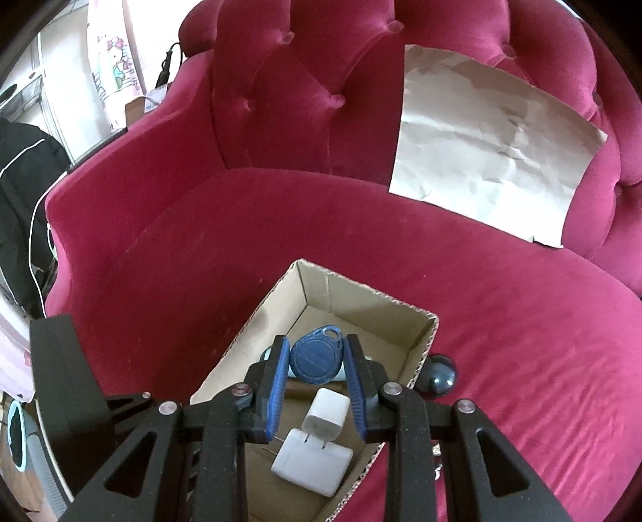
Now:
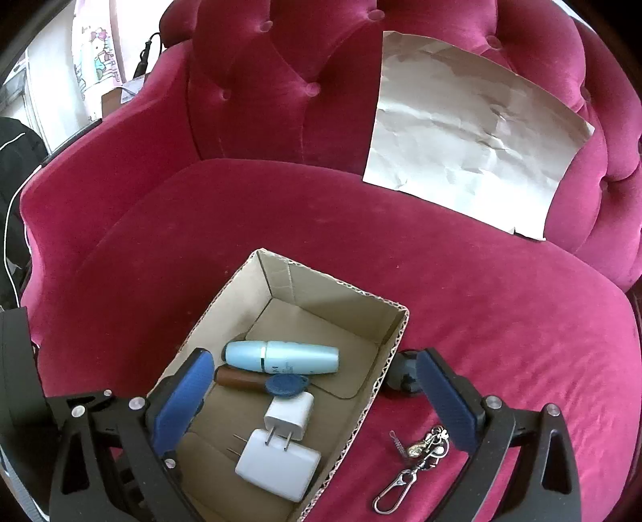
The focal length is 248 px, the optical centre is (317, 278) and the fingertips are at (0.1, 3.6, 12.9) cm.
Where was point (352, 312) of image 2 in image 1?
[385, 319]
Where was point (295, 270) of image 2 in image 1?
[333, 280]
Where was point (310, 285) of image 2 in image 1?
[346, 294]
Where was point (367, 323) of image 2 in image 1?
[398, 329]
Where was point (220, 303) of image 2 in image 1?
[262, 311]
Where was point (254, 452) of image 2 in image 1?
[290, 451]
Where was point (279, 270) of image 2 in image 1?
[317, 280]
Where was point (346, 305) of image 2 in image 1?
[379, 313]
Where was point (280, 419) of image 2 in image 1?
[322, 418]
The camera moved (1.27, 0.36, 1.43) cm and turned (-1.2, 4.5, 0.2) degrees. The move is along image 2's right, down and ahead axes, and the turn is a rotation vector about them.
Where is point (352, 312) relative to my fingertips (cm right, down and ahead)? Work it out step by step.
In image 1: (385, 319)
Lens distortion: too large to triangulate
Estimated depth ≈ 18.1 cm
Right of the camera = (x - centre x) · depth / focal length = (352 - 317) · 18.1 / 248 = 2.6 cm
Down from the camera = (y - centre y) · depth / focal length = (312 - 278) · 18.1 / 248 = 2.5 cm
From the fingertips = (right, down, depth) - fingertips = (2.6, 2.5, 18.1) - (0.1, 3.6, 12.9) = (2.5, -1.1, 5.2) cm
Between the fingers? no
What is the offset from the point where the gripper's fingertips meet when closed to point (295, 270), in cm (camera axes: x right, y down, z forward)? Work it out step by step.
In image 1: (333, 280)
Lens distortion: small
With the camera's turn undone = (333, 280) rotated by (1.2, -4.5, -0.2) degrees = (313, 275)
Disparity in x = 313 - 295 = 18 px
Pixels from centre = 313 - 317 = -4 px
Depth = (focal length · move right - pixels from centre · move ahead) / disparity = (248 · 1.27 - (-4) · 1.43) / 18 = (314.96 - (-5.72)) / 18 = 320.68 / 18 = 17.8 cm
Right of the camera = (x - centre x) · depth / focal length = (295 - 317) · 17.8 / 248 = -1.6 cm
Down from the camera = (y - centre y) · depth / focal length = (270 - 278) · 17.8 / 248 = -0.6 cm
From the fingertips = (right, down, depth) - fingertips = (-1.6, -0.6, 17.8) - (0.1, 3.6, 12.9) = (-1.7, -4.2, 4.9) cm
Between the fingers? no
